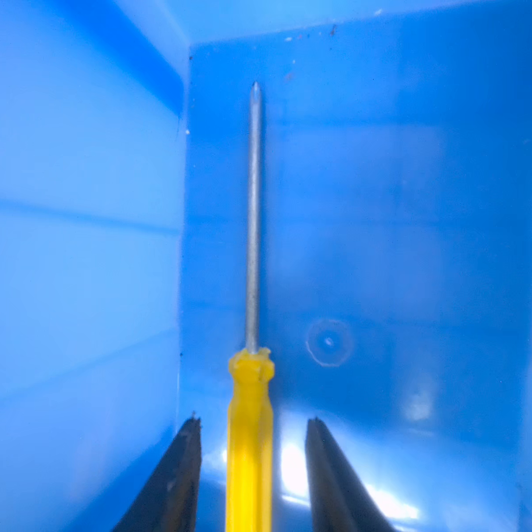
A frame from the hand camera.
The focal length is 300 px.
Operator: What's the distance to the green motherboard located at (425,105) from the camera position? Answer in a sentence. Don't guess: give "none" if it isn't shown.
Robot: none
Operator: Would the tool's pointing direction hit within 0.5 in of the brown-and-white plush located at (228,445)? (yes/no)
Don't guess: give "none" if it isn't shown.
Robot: none
Operator: Are my finger tips less than 3.8 in off from the screwdriver located at (254,275)? (yes/no)
Don't guess: give "none" if it isn't shown.
Robot: Yes
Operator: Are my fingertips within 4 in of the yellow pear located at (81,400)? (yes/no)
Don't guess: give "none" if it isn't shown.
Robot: none
